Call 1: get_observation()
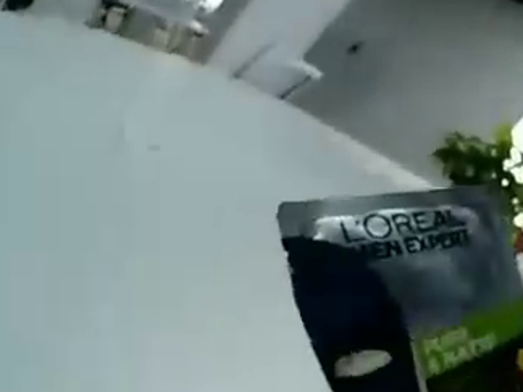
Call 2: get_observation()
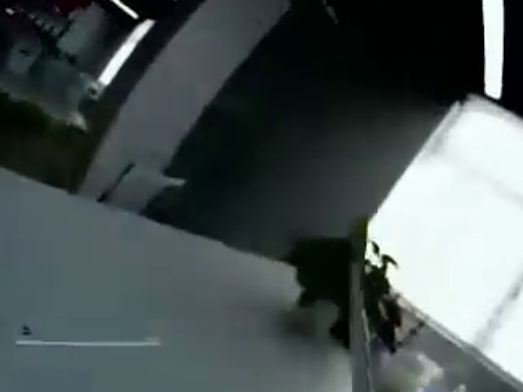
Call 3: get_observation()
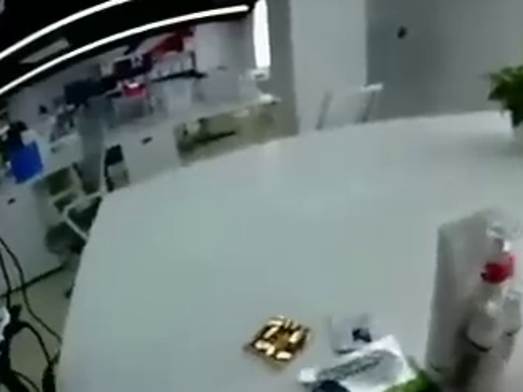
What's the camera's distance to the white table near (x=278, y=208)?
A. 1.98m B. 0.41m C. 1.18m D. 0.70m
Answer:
D. 0.70m
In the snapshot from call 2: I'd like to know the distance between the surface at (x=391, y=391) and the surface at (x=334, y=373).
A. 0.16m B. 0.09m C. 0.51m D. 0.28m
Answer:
A. 0.16m
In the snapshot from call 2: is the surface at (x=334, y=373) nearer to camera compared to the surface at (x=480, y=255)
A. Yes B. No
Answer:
A. Yes
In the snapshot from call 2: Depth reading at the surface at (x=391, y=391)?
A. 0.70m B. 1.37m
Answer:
A. 0.70m
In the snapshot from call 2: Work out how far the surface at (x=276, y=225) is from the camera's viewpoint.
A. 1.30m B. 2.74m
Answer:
B. 2.74m
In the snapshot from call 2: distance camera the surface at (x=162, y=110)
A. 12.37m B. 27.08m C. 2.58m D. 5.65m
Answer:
C. 2.58m
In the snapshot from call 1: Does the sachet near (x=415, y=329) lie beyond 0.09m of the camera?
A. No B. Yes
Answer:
B. Yes
